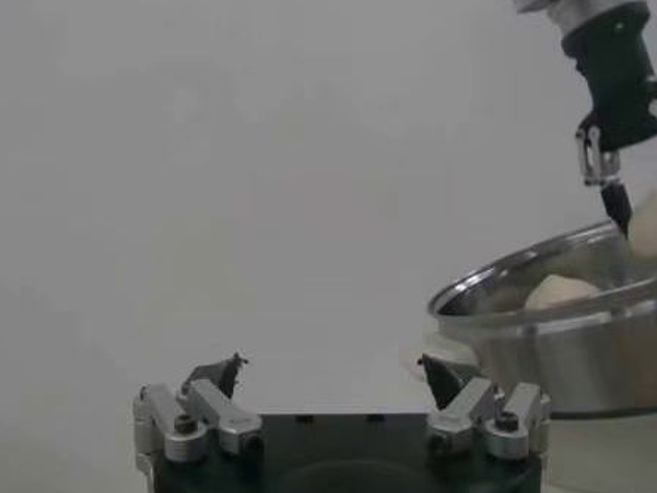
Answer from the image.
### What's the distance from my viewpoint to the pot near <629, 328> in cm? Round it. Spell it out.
Twenty-eight centimetres.

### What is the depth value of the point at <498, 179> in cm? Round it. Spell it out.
Seventy-four centimetres.

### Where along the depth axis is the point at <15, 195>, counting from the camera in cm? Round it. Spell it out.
Sixty-two centimetres.

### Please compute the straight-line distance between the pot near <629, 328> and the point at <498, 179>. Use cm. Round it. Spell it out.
Forty-eight centimetres.

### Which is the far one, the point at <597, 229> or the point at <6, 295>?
The point at <6, 295>.

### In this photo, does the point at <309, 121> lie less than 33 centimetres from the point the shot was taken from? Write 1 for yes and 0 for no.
0

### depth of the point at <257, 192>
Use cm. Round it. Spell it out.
Sixty-eight centimetres.

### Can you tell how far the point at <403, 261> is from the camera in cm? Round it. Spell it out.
Seventy-one centimetres.

